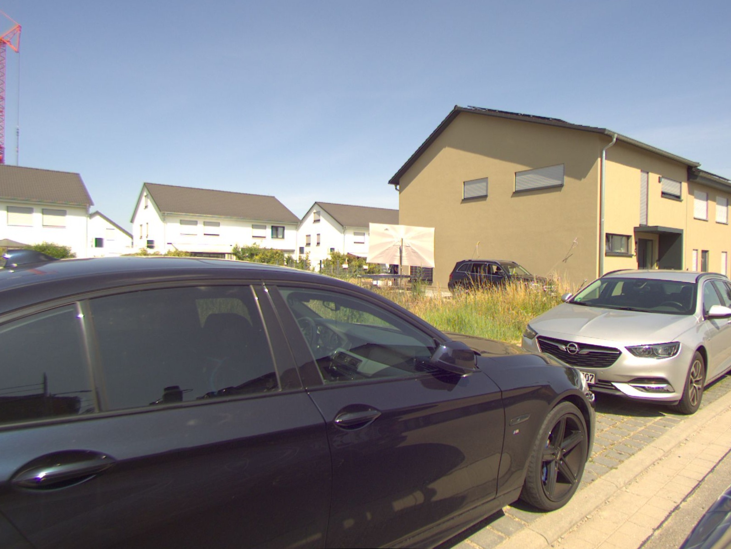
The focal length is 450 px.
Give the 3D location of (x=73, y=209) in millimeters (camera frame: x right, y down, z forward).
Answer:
(-23656, -5041, 37033)

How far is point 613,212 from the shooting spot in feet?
56.3

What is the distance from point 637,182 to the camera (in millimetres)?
18220

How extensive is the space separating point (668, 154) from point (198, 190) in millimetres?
42739

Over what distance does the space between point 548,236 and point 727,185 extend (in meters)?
13.9

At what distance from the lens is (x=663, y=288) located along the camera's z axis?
803 centimetres

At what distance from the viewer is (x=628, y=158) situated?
697 inches

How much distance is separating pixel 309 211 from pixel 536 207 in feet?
143

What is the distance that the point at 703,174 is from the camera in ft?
69.7

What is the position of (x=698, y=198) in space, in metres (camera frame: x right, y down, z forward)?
(16.55, -3.60, 22.23)

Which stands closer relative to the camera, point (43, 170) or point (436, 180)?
point (436, 180)

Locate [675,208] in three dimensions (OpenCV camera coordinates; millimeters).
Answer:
(14216, -2904, 20526)

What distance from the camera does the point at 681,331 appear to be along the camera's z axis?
15.4ft

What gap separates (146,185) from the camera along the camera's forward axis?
4511 centimetres

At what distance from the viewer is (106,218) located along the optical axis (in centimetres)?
6060

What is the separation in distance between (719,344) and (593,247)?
12887 mm

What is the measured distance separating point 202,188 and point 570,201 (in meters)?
41.2

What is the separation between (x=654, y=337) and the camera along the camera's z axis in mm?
4571

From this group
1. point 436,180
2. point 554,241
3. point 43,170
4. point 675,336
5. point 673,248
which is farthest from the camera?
point 43,170

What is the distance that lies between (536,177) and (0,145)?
5760cm

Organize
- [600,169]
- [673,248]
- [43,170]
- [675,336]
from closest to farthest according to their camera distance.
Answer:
1. [675,336]
2. [600,169]
3. [673,248]
4. [43,170]

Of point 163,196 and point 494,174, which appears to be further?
point 163,196

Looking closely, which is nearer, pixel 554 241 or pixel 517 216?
pixel 554 241
